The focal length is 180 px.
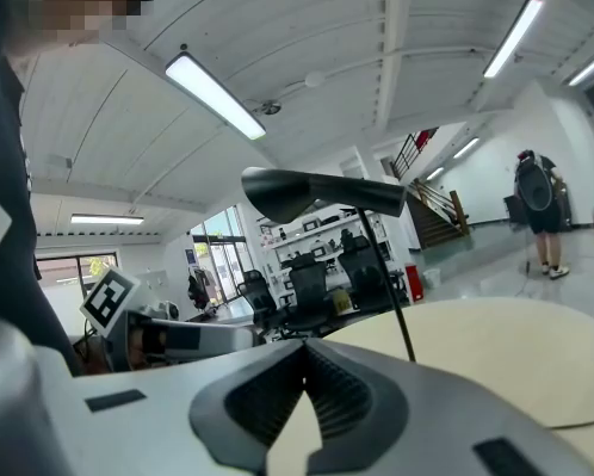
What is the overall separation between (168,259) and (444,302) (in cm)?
517.7

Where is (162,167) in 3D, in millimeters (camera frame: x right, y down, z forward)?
(-1863, -1000, 2120)

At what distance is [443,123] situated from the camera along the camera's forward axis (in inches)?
92.87

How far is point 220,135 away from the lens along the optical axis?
2.011 meters

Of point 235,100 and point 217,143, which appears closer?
point 235,100

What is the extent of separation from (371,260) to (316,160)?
6.445 feet

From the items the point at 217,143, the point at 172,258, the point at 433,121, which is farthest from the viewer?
the point at 172,258

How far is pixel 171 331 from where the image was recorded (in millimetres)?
124

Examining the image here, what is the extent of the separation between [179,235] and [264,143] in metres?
3.127

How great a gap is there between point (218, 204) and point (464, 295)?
14.672 ft

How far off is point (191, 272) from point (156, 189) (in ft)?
8.503

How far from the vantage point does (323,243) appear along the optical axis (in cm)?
268.6

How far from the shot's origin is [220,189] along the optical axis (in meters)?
3.270

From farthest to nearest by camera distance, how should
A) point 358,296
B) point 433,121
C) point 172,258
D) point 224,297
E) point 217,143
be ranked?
point 224,297 → point 172,258 → point 433,121 → point 217,143 → point 358,296

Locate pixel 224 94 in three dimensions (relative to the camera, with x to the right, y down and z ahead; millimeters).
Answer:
(-582, -1148, 1193)

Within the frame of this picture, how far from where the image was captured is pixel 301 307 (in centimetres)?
212.6

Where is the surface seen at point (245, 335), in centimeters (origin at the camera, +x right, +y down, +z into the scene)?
(-4.4, 8.1, 13.4)

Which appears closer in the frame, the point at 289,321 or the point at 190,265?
the point at 289,321

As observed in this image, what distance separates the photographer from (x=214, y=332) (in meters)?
0.131

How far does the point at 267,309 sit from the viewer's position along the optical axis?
7.031 feet

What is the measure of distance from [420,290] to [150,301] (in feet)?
16.489

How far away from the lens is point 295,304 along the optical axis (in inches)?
94.02

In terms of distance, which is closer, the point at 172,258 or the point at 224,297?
the point at 172,258
